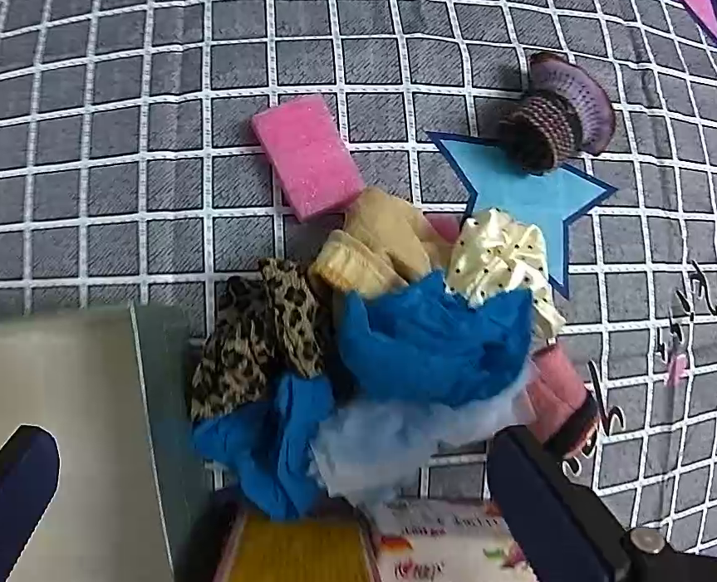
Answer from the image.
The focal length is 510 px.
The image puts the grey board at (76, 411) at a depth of 0.208 m.
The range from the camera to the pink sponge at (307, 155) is 0.298 m.
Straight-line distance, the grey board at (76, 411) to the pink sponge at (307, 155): 0.195 m.
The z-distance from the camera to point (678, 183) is 0.315 m.
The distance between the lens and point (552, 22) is 0.321 m.
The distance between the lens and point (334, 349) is 0.254 m.
